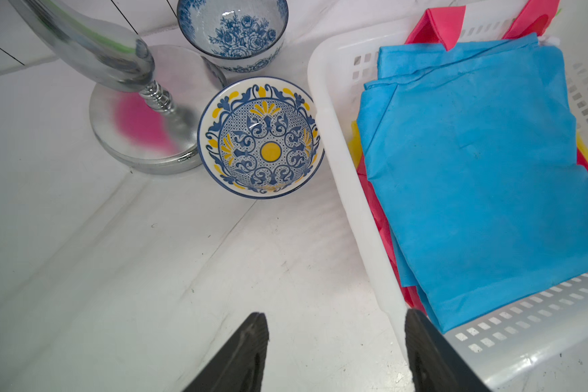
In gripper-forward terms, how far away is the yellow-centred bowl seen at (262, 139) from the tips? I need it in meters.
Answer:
0.20
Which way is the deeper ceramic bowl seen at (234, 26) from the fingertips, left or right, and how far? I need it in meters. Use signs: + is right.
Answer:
-0.12
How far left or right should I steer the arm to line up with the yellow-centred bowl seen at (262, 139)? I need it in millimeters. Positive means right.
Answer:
-75
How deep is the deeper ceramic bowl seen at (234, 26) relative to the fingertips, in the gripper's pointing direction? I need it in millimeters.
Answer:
280
